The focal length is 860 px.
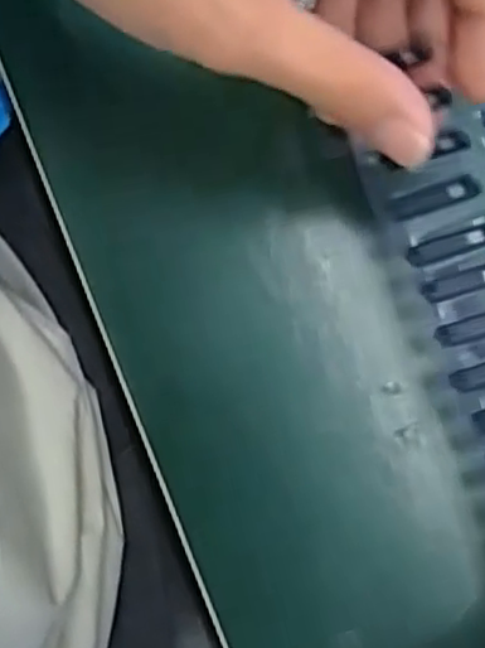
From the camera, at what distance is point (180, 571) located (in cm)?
49.9

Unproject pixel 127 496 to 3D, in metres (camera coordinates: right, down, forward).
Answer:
(-0.063, 0.095, 0.506)

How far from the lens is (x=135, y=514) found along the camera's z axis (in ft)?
1.65

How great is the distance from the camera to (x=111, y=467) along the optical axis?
1.623 ft

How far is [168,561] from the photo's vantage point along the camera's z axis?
0.50m

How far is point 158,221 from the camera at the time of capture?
0.40 meters

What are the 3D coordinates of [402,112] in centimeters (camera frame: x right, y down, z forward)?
(4.2, -5.5, 21.5)

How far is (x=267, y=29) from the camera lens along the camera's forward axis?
198 millimetres

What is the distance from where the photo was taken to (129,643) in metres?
0.48

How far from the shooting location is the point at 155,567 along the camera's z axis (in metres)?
0.50

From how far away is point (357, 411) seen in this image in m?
0.29

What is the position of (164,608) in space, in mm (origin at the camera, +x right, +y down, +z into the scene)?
(-41, 152, 495)
